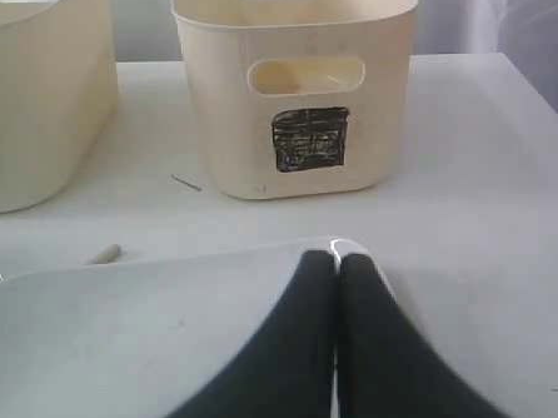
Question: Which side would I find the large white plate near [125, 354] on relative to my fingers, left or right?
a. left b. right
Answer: a

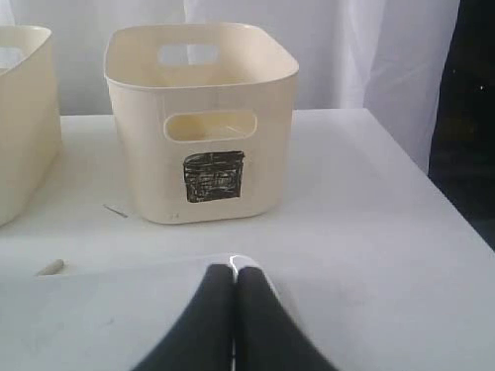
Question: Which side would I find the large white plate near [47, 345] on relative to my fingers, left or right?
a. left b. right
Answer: a

